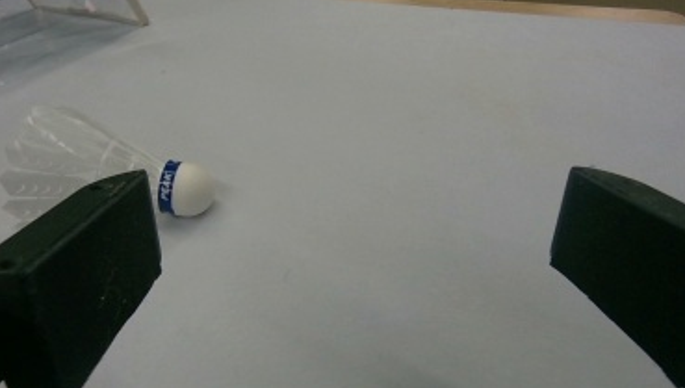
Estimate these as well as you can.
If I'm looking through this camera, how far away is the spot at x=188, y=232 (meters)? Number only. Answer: 0.192
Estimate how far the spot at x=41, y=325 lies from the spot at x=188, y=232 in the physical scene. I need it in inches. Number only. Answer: 5.5
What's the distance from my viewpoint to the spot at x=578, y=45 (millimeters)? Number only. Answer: 310
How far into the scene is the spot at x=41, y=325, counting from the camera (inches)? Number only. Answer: 2.2
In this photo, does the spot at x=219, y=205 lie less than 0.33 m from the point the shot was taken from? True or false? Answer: True.
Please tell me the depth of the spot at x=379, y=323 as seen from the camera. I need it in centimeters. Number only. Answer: 15.1
